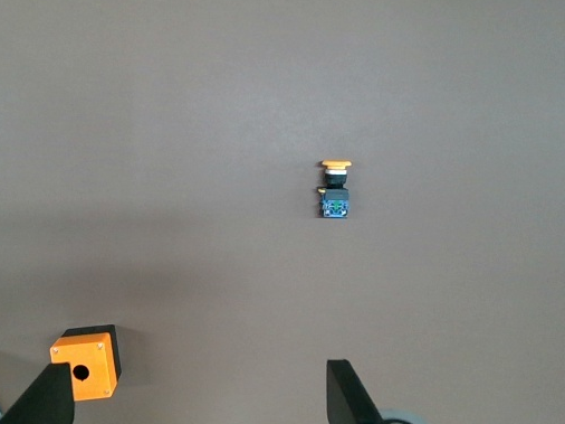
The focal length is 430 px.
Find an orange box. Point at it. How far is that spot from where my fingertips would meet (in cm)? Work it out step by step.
Where the fingertips would meet: at (199, 368), depth ≈ 16.4 cm
Orange box: at (89, 349), depth ≈ 56.2 cm
Forward = object depth - fingertip depth = 56.2 - 16.4 = 39.8 cm
Right of the fingertips ≈ -17.0 cm
Down from the fingertips ≈ 12.1 cm
Straight-line distance = √(forward² + right² + down²) = √(39.8² + (-17.0)² + 12.1²) = 44.9 cm
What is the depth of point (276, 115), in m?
0.59
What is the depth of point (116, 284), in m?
0.61
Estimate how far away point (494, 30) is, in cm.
57.8
